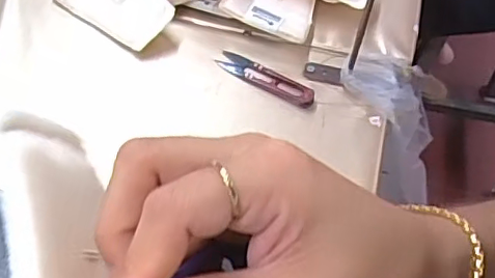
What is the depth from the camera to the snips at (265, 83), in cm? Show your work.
Edges: (217, 59), (313, 105)
True span across the line of sight ≈ 10.1 cm
Span in the image = √((313 - 217)² + (105 - 59)²) = 106 px
Focal length ≈ 600 px
Distance from the camera = focal length × true span / span in the image = 600 × 10.1 / 106 = 57.2 cm
